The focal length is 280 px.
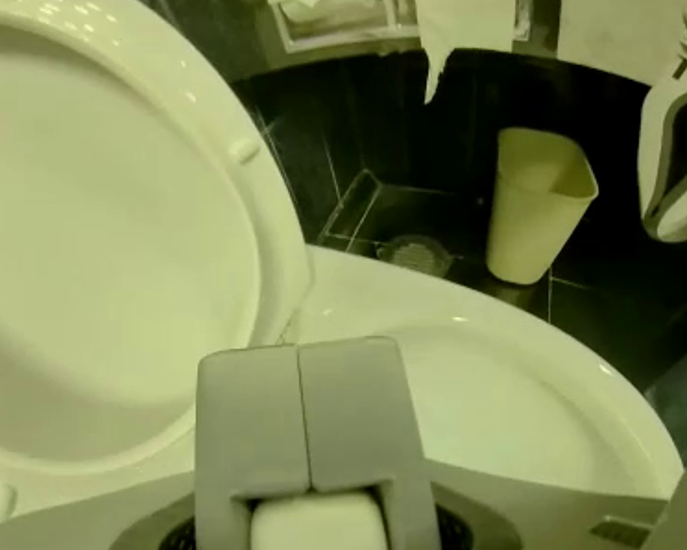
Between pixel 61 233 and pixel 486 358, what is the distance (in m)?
0.390

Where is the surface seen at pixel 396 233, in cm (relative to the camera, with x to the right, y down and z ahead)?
(17.6, -14.0, 93.8)

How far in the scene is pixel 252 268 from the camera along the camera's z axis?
18.9 centimetres

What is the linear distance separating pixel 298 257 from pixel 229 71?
0.377 meters

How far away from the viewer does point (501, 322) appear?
0.265m

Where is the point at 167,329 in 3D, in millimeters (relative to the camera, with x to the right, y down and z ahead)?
(-140, 41, 192)

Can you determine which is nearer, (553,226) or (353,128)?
(553,226)

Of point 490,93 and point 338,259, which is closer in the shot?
point 338,259

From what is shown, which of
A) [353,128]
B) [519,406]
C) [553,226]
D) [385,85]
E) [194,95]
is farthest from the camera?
[353,128]

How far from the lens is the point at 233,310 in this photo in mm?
198

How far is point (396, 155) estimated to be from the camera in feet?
3.369

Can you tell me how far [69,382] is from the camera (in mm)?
126

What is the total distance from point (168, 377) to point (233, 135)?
0.654 feet

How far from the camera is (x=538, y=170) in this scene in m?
0.673

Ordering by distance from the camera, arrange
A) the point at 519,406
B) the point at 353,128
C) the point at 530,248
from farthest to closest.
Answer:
the point at 353,128
the point at 530,248
the point at 519,406

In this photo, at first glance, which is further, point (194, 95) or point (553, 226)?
point (553, 226)

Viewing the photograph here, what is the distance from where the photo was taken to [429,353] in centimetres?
30.4

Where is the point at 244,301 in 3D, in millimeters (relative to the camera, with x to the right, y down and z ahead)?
(-71, 18, 192)

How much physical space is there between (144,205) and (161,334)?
10.0 cm

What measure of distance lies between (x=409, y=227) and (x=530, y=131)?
459 millimetres

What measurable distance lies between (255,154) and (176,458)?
0.247 m

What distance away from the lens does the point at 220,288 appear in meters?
0.202

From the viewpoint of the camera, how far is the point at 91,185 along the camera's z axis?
0.140 meters
